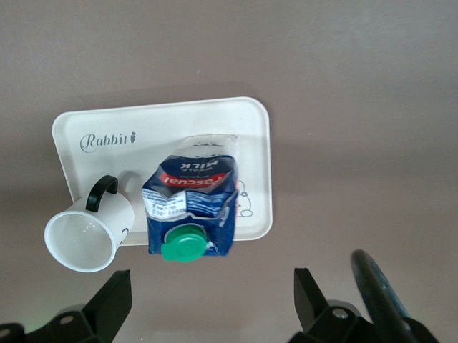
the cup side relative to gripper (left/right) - Left.
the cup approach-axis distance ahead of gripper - 9.4 inches.
